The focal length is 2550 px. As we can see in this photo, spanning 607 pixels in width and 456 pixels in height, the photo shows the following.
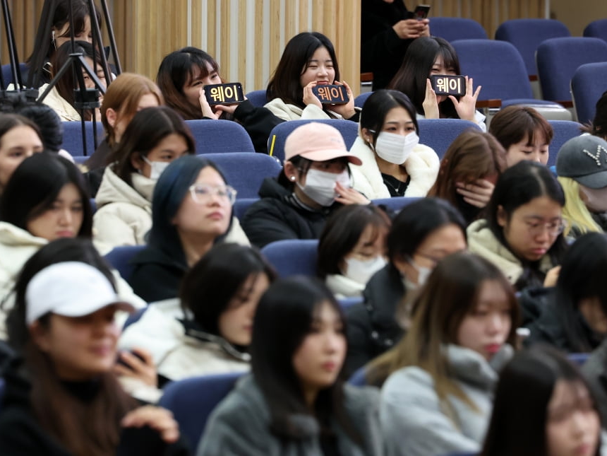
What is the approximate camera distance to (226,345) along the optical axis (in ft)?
15.8

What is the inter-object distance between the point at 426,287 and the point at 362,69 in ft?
26.5

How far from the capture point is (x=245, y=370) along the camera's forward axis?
15.6ft

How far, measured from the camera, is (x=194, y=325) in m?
4.84

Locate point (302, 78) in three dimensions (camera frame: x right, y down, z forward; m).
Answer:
(0.00, -0.59, 10.05)

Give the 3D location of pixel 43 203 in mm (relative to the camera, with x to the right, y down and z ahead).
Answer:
(-577, -55, 5661)

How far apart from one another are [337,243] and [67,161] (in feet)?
2.14

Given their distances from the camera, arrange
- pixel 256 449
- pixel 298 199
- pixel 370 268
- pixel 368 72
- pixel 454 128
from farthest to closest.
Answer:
pixel 368 72
pixel 454 128
pixel 298 199
pixel 370 268
pixel 256 449

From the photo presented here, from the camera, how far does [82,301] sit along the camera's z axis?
4.04 meters

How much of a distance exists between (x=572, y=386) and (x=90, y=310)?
0.77 m

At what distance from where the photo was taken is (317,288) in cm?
423

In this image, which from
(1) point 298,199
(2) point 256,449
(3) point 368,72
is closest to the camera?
(2) point 256,449

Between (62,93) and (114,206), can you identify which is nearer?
(114,206)

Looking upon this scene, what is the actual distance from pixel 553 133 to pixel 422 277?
346cm

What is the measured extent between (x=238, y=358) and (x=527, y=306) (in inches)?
39.2

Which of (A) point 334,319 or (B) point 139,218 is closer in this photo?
(A) point 334,319

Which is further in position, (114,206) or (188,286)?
(114,206)

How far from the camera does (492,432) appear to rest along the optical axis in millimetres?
3872

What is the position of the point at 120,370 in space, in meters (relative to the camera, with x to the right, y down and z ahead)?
(-0.33, 0.25, 4.53)

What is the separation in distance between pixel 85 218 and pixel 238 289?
1.10m

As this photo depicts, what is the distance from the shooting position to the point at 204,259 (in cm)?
486

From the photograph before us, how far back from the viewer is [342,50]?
11.4 metres

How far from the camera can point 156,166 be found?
6.86m
